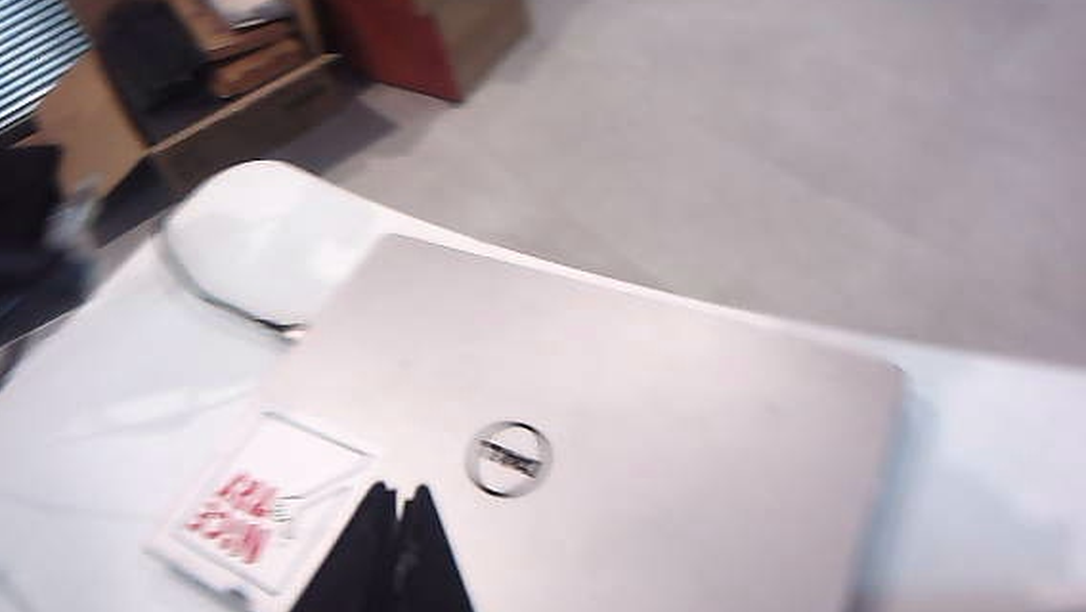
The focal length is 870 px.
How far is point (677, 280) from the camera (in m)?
1.39
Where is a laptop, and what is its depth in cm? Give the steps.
Position in the image: (651, 469)
Opposite edges: (266, 397), (861, 538)
Apparent span = sqrt((861 - 266)^2 + (538 - 397)^2) = 611 px
True span ≈ 31.6 cm
Depth = focal length * true span / apparent span = 870 * 31.6 / 611 = 45.0 cm
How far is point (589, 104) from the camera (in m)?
1.77
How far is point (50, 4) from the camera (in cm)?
207.6
